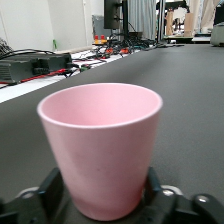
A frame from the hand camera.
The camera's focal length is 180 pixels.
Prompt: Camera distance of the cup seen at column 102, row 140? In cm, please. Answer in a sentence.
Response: From where the picture was taken, the cup seen at column 102, row 140 is about 8.5 centimeters away.

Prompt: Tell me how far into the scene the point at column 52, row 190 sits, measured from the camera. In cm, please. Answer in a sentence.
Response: From where the picture was taken, the point at column 52, row 190 is about 13.5 centimeters away.

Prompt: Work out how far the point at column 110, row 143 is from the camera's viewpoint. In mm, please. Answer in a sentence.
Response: The point at column 110, row 143 appears at a camera distance of 87 millimeters.

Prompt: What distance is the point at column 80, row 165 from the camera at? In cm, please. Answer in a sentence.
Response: The point at column 80, row 165 has a depth from the camera of 9.8 centimeters.

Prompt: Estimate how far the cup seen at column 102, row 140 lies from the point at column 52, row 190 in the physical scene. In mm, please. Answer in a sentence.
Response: The segment joining the point at column 52, row 190 and the cup seen at column 102, row 140 has a length of 78 millimeters.

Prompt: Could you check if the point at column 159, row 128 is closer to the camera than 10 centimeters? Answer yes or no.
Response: No.

